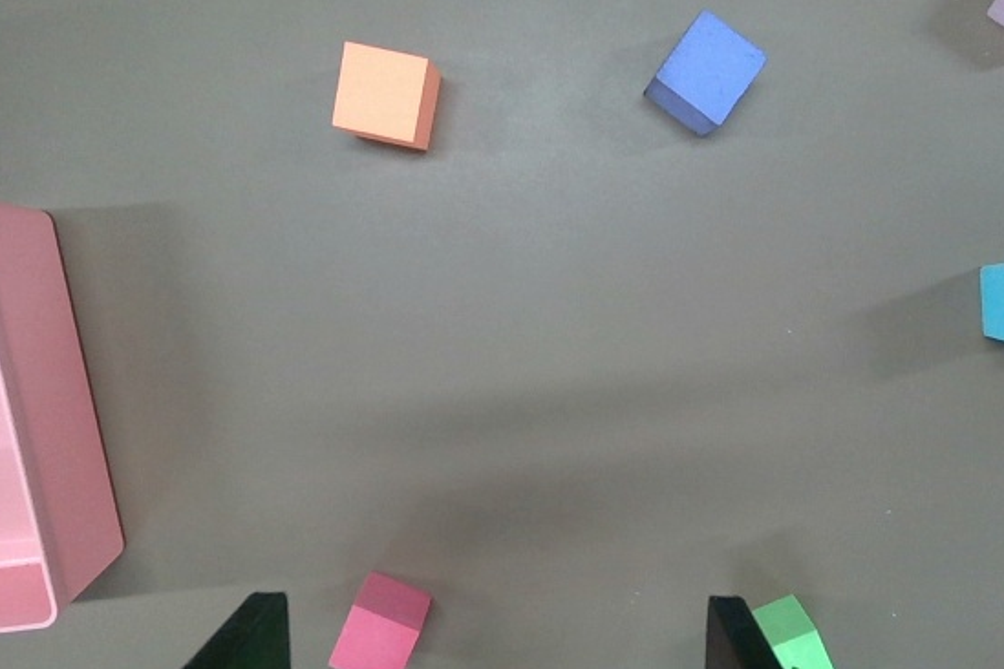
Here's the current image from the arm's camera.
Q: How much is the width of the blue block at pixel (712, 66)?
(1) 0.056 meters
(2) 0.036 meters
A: 1
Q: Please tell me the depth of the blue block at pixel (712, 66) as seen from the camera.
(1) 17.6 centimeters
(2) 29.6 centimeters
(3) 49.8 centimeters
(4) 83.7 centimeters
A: 3
